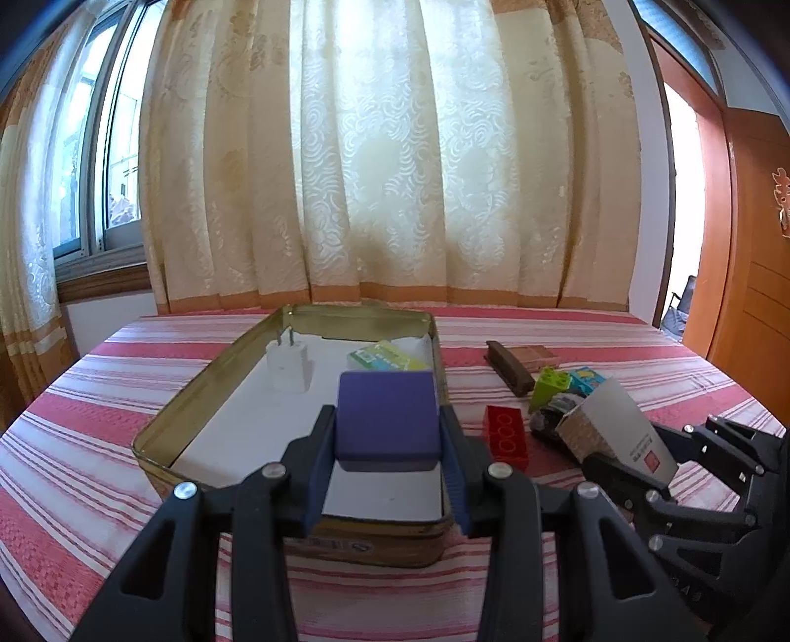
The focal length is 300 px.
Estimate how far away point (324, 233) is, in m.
0.464
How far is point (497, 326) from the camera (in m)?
0.471
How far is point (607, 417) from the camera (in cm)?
12.6
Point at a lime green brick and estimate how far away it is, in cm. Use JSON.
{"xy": [552, 382], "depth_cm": 24.4}
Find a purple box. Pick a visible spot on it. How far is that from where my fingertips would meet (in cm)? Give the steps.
Where the fingertips would meet: at (385, 416), depth ≈ 13.1 cm
Purple box: at (388, 413), depth ≈ 11.0 cm
Ahead = object depth − fingertip depth = 11.0 − 13.1 = -2.1 cm
Right of the fingertips ≈ 0.1 cm
Down from the fingertips ≈ -0.7 cm
Straight-line distance = √(ahead² + right² + down²) = √((-2.1)² + 0.1² + (-0.7)²) = 2.2 cm
